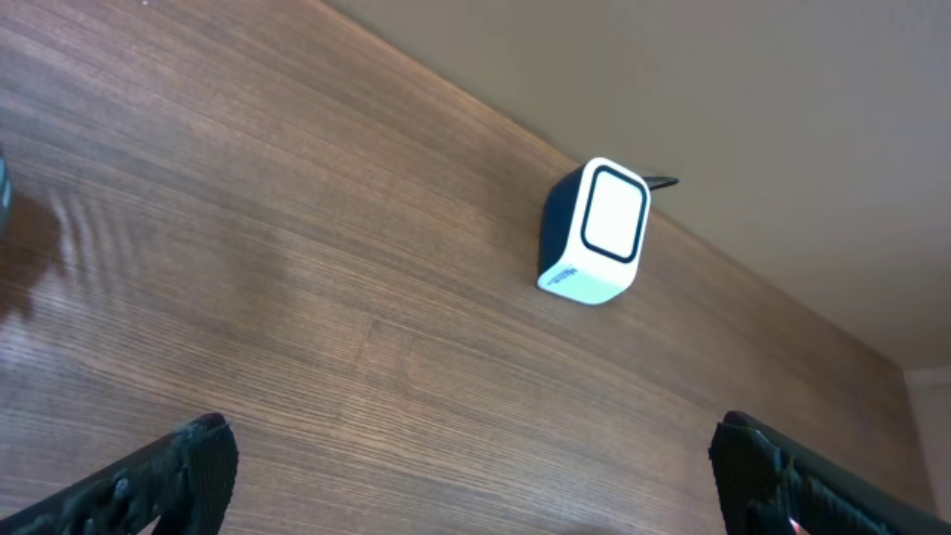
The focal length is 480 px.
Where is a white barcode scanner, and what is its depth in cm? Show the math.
Location: (599, 199)
Opposite edges: (563, 297), (623, 167)
Size in pixels = sqrt((623 - 563)^2 + (297 - 167)^2) = 143 px
True size ≈ 14.0 cm
Depth = focal length * true size / size in pixels = 480 * 14.0 / 143 = 47.0 cm
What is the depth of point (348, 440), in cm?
34.5
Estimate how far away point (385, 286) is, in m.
0.401
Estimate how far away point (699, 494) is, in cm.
50.2
